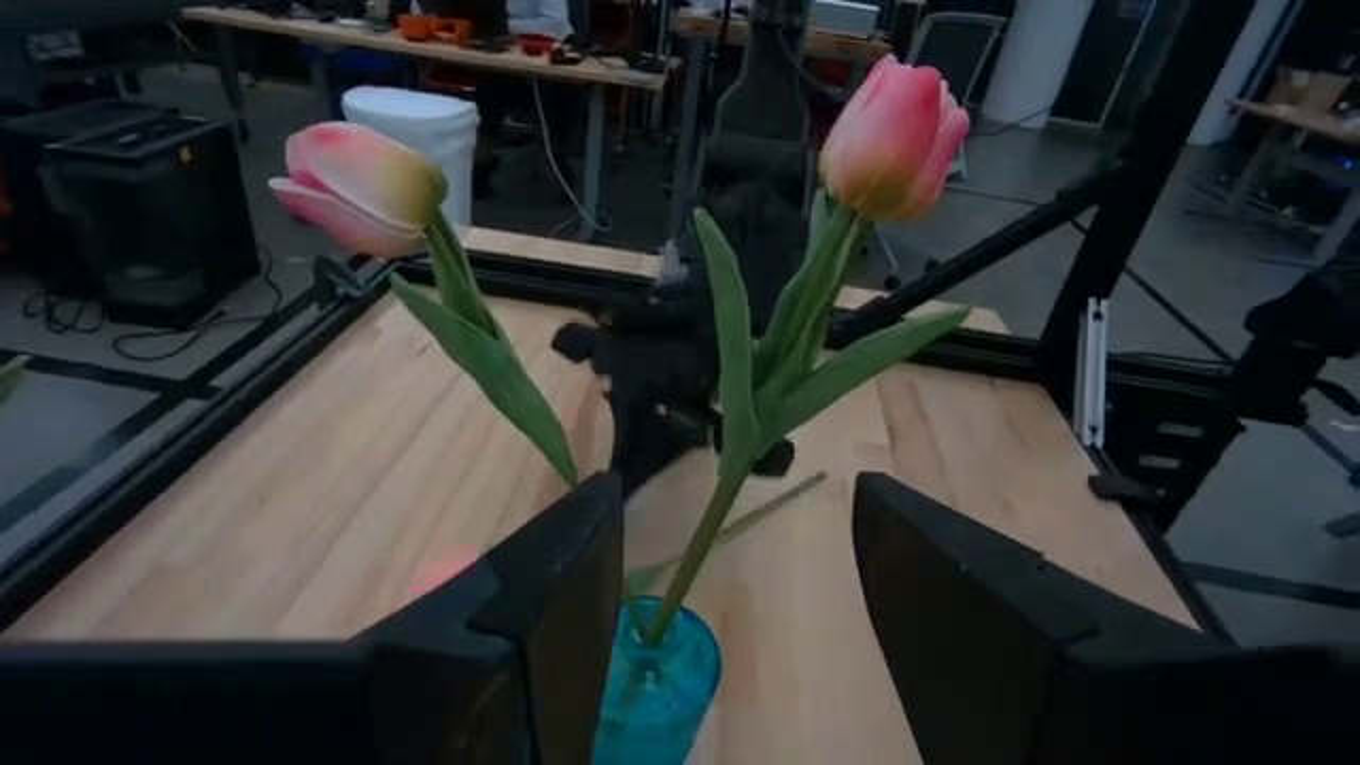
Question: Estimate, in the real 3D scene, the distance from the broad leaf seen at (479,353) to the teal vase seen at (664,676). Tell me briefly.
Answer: Roughly 17.4 cm.

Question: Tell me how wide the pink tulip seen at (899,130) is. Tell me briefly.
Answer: Roughly 3.8 cm.

